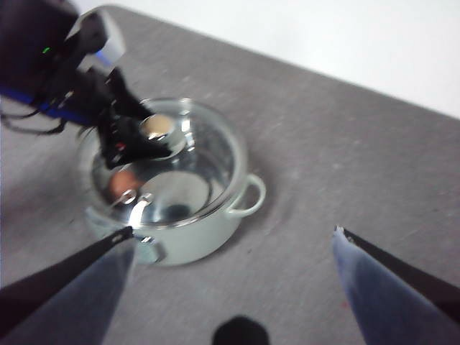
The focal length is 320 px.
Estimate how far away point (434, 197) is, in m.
0.599
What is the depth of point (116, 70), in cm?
39.7
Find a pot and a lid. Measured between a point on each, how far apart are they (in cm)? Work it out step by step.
Pot: at (182, 204), depth ≈ 53.2 cm
Lid: at (187, 185), depth ≈ 55.8 cm
Gap in the image plane ≈ 3.1 cm
Depth gap = 55.8 − 53.2 = 2.6 cm
Straight-line distance = √(gap in the image plane² + depth gap²) = √(3.1² + 2.6²) = 4.0 cm
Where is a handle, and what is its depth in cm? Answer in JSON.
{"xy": [253, 180], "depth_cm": 46.3}
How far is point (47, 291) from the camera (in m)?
0.079
